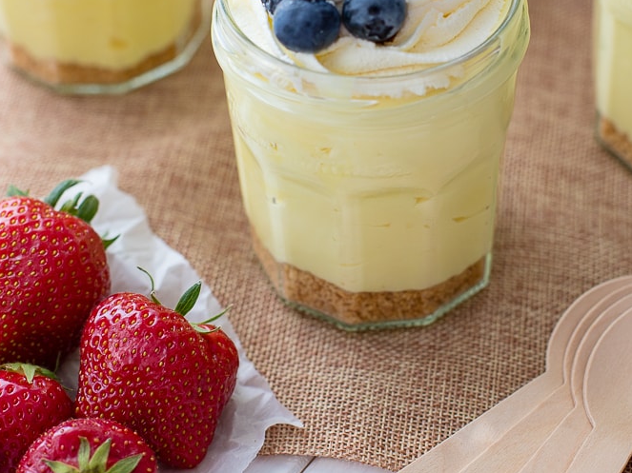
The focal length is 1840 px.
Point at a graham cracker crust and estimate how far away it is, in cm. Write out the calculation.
Pixel: (365, 302)
Opposite edges: (272, 283), (477, 286)
Size in the image = √((477 - 272)² + (286 - 283)²) = 205 px
True size ≈ 5.5 cm
Distance = focal length × true size / size in the image = 1840 × 5.5 / 205 = 49.4 cm
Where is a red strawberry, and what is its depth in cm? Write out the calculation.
Pixel: (155, 374)
Opposite edges: (98, 304), (211, 442)
Size in the image = √((211 - 98)² + (442 - 304)²) = 178 px
True size ≈ 4.2 cm
Distance = focal length × true size / size in the image = 1840 × 4.2 / 178 = 43.4 cm
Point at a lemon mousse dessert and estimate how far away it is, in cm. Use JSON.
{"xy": [368, 91], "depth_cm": 43.3}
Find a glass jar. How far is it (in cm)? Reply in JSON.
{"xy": [370, 169], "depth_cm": 45.0}
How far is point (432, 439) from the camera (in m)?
0.46
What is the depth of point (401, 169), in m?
0.45
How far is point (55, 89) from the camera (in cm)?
58.3
